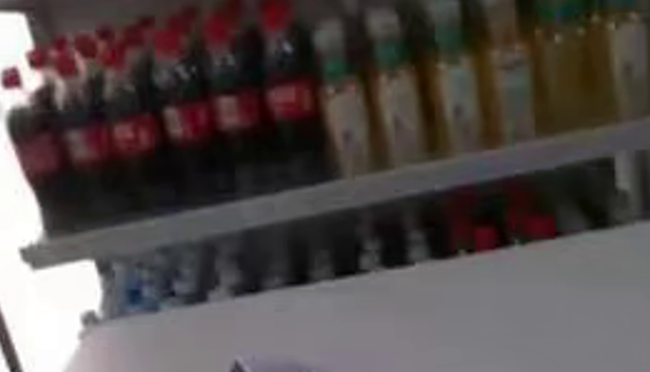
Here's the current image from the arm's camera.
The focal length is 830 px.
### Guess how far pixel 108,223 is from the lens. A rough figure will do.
1.15 metres

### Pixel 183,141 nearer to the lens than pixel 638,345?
no

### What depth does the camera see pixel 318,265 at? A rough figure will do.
1.26 metres

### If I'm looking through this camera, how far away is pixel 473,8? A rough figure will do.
1.12 metres

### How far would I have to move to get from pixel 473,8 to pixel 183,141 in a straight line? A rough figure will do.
0.42 metres

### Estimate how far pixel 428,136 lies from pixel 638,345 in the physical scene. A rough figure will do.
0.71 metres

